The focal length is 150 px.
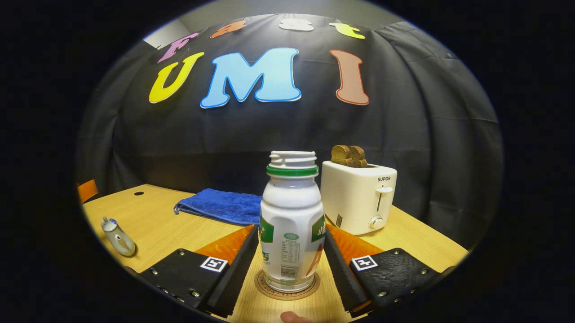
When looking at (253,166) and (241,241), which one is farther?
(253,166)

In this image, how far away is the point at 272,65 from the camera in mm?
376

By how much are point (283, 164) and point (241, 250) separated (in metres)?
0.083

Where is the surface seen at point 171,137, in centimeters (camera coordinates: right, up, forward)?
(-47.5, 12.8, 42.8)

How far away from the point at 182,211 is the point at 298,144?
1.398 ft

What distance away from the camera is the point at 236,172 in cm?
45.8

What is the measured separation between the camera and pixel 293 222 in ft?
0.294

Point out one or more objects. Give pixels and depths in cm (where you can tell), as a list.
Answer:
- round coaster (287, 296)
- white toaster (359, 202): 23.2 cm
- white capless water bottle (292, 224)
- teapot (117, 237)
- folded blue towel (220, 206): 33.7 cm

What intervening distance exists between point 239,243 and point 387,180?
0.854 ft

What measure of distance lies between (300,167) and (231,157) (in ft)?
1.327

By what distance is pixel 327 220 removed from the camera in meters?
0.338

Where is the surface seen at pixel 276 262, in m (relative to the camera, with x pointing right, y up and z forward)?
(-0.010, -0.097, 0.097)

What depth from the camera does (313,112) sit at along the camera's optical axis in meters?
0.413

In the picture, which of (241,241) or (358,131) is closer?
(241,241)

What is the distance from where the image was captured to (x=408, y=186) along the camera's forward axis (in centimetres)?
43.5

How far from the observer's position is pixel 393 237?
21.0cm

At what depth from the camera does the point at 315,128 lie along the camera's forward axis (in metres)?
0.424
